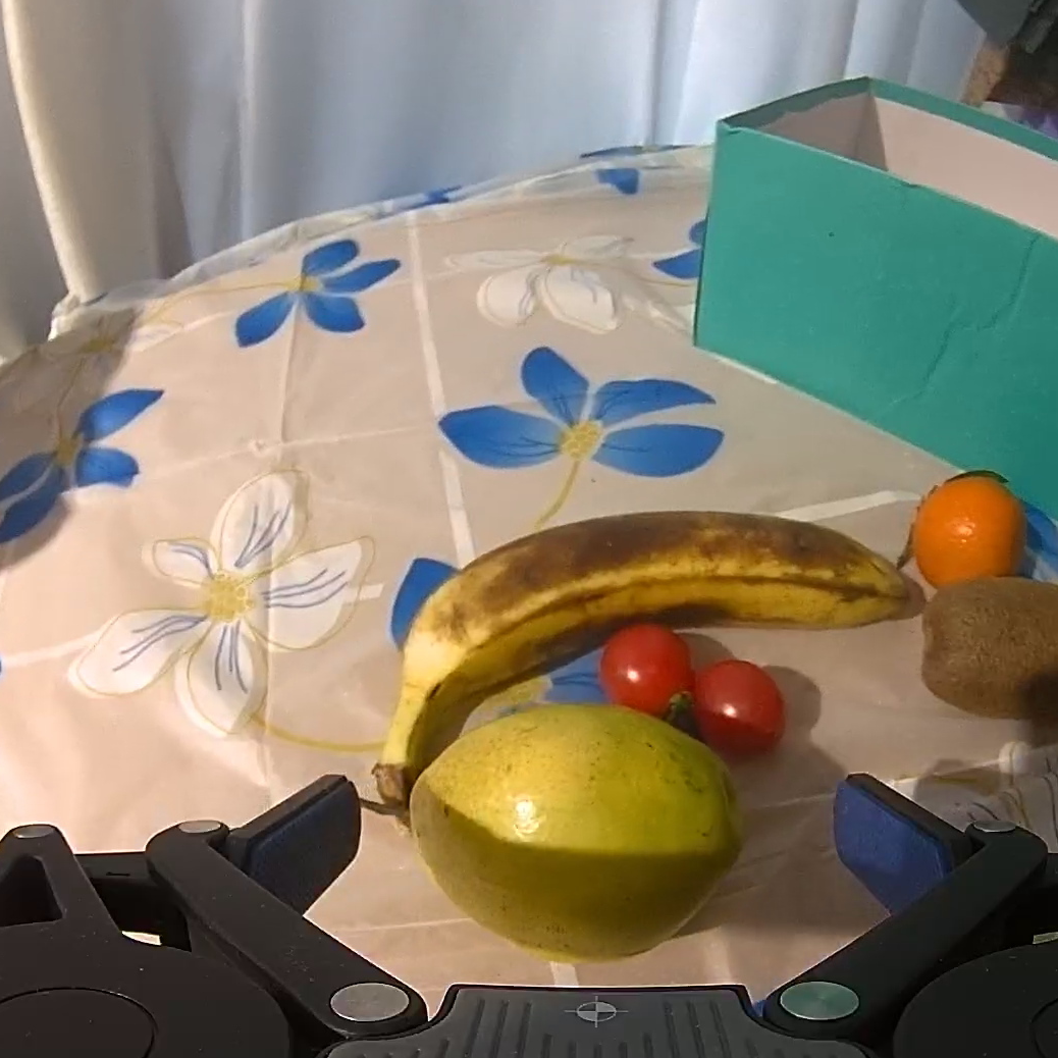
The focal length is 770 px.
(1) If a vertical line swept across the image from right to left, which would it hit last: the small orange located at [969, 531] or the green pear?
Solution: the green pear
(2) After rotating the image 180 degrees, does the kiwi appear to the left of the green pear?
Solution: yes
(3) With only the camera's flash lighting them and equally reflective surfaces, which should I tell someone will look brighter, the small orange located at [969, 531] or the green pear?
Solution: the green pear
(4) Suppose the green pear were placed in the small orange located at [969, 531]'s spot. Would it appear smaller in the camera image than it does now?
Solution: yes
